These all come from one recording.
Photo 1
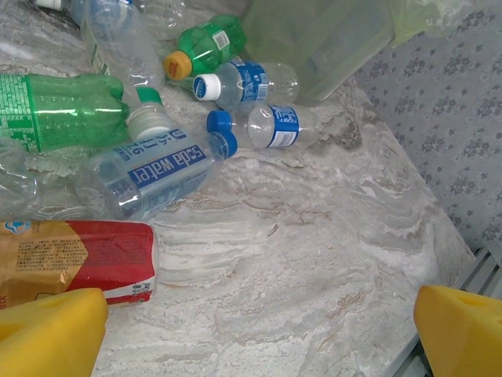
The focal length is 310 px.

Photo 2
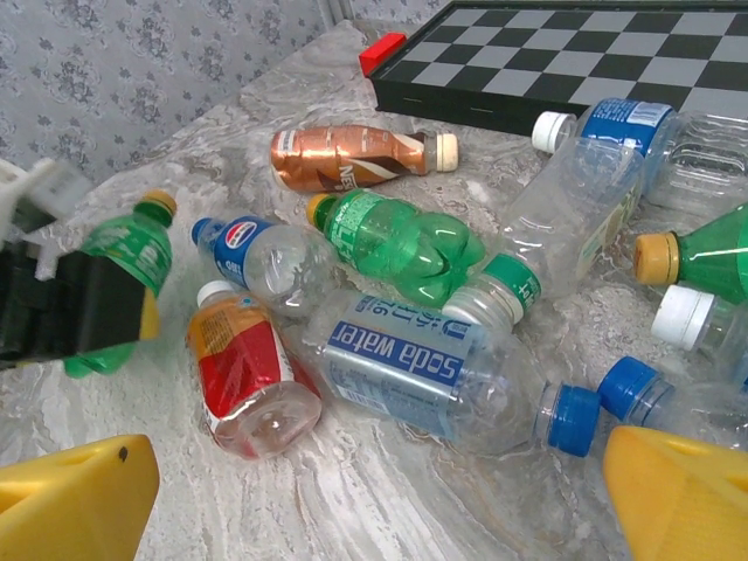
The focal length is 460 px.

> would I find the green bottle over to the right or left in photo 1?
left
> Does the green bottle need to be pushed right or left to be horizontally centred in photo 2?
right
